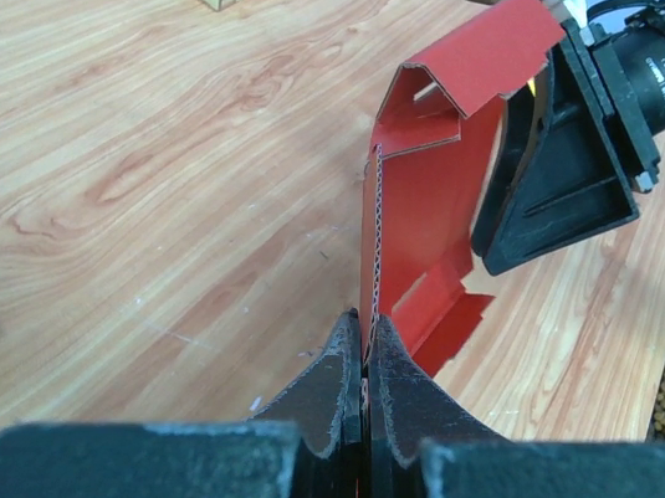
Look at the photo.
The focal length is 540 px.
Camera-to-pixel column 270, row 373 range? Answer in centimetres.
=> 29.2
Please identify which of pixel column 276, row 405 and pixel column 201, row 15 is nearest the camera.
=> pixel column 276, row 405
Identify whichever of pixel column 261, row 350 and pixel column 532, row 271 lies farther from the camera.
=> pixel column 532, row 271
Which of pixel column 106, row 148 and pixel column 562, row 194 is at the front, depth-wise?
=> pixel column 562, row 194
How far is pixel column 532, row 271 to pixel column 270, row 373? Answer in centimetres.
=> 21.5
